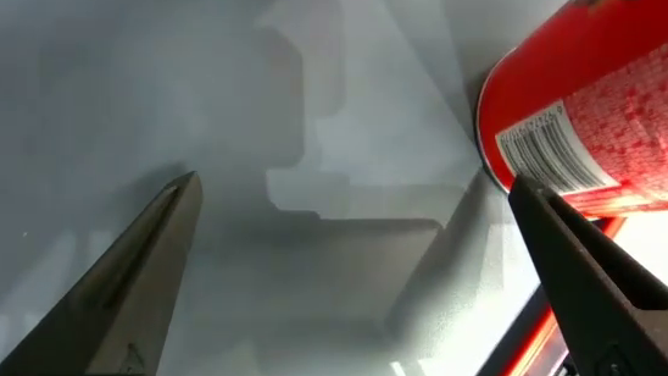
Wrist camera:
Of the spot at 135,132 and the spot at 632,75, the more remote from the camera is the spot at 135,132.
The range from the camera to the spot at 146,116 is 14 centimeters.
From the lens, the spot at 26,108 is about 13 centimeters away.
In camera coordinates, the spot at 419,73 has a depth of 14 centimeters.
